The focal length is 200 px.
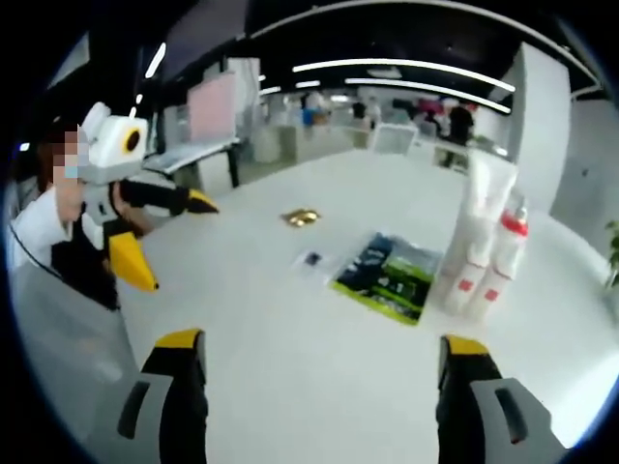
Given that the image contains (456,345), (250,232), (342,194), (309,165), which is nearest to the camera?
(456,345)

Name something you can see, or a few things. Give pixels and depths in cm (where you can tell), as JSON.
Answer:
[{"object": "red-collared bottle", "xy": [503, 256]}, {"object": "gold sachet", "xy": [302, 217], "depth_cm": 40.5}, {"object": "tube", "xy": [474, 231], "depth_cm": 17.4}, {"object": "white sachet", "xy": [311, 261], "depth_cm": 30.0}, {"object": "dark packet", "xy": [387, 275], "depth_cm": 26.8}]

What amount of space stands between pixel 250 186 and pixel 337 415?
0.587 m

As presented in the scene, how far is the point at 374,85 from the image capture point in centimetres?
381.9

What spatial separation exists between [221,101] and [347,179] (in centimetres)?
48.9

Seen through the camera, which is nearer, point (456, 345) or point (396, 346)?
point (456, 345)

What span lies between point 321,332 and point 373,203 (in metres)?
0.340

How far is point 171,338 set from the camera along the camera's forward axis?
7.6 centimetres

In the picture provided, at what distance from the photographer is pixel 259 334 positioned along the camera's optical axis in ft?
0.658

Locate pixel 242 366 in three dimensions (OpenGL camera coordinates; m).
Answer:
(-0.079, -0.125, -0.167)

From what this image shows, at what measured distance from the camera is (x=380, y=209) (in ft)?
1.439

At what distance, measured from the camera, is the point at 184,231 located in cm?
37.0

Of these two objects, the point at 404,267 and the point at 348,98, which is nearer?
the point at 404,267

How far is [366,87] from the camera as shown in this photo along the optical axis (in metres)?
3.891

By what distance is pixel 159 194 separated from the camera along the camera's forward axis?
19.5cm

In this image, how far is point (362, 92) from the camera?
397.1 cm

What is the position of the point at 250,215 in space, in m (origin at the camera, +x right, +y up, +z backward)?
(-0.150, 0.057, -0.418)

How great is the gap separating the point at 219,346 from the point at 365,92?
17.883 ft
